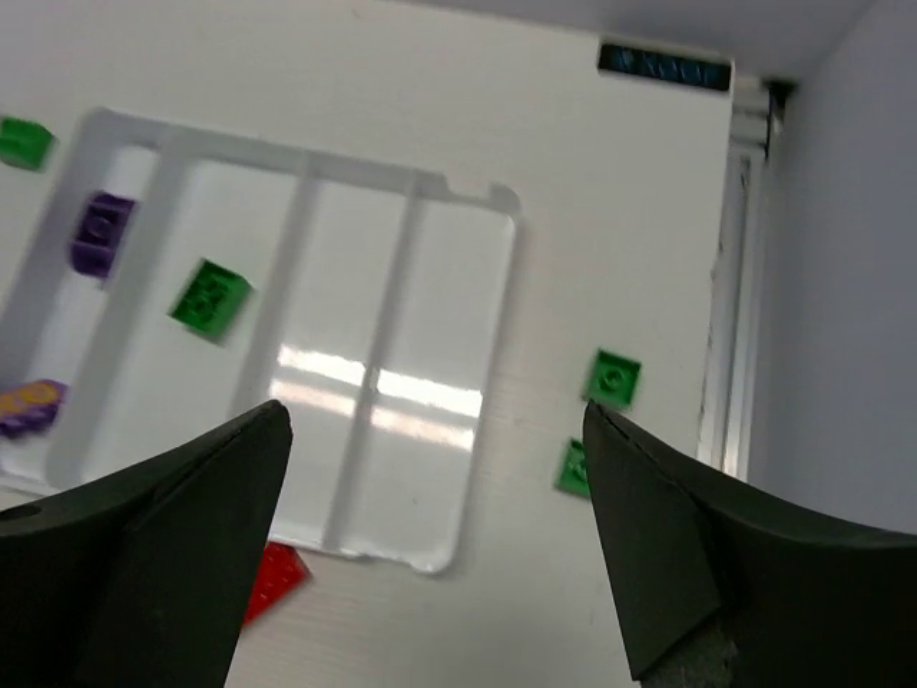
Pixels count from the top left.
Input: If you stood behind the camera looking the way it points, which hand would be on the side of the purple brick at (93, 247): right or left?
Output: Left
Input: If the gripper sweeps from the far left of the camera view to the far right, does it pass the purple brick at (93, 247) after or before passing its current position?
Output: Before
